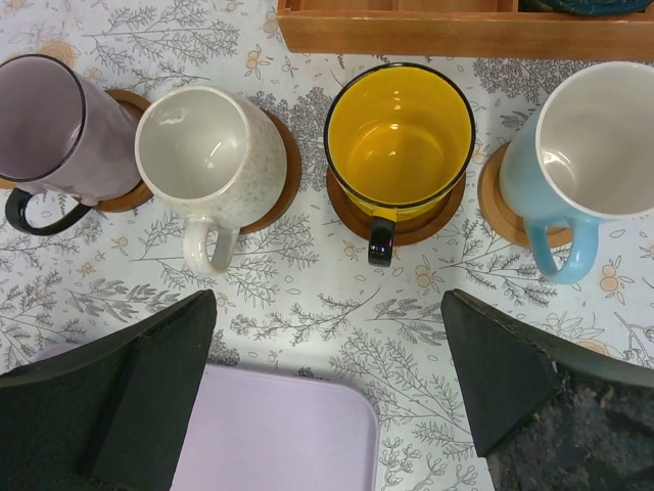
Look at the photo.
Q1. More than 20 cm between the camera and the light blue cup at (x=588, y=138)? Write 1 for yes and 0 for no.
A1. 1

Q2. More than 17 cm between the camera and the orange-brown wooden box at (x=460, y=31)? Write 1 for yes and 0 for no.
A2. 1

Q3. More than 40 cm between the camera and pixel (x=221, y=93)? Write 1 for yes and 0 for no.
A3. 0

